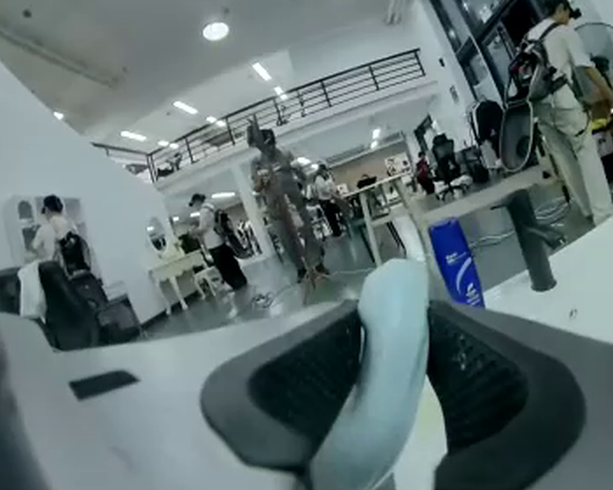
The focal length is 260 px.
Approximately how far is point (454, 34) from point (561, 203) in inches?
177.31

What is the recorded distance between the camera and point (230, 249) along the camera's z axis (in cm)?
433.6

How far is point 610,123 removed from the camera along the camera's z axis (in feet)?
3.446

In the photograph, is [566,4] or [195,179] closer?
[566,4]

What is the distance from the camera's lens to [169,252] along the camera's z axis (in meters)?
4.840

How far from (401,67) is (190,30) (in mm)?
5116

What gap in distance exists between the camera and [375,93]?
5.202 m

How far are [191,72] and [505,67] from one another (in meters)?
7.338

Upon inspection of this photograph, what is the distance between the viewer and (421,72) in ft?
16.362

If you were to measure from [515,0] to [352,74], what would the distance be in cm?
416.3

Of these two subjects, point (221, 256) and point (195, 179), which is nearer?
point (221, 256)

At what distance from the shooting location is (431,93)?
4.953m

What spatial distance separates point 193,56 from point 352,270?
6462 mm

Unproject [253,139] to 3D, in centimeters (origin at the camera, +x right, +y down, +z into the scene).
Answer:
(-51.1, -90.8, 229.3)

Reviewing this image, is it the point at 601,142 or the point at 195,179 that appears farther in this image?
the point at 195,179

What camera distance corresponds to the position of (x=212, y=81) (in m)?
6.354

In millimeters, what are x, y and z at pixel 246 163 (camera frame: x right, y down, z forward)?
(-1475, -1832, 6190)

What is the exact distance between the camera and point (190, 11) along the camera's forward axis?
427.9 centimetres

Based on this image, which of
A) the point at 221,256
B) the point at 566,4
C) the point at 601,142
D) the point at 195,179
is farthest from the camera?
the point at 195,179

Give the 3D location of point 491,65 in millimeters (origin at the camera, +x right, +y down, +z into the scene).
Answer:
(2980, -2944, 2961)

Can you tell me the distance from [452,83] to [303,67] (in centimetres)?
376.3

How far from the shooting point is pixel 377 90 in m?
5.208

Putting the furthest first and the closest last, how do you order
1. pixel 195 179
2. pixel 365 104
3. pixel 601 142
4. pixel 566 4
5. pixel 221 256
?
pixel 195 179 > pixel 365 104 > pixel 221 256 > pixel 601 142 > pixel 566 4
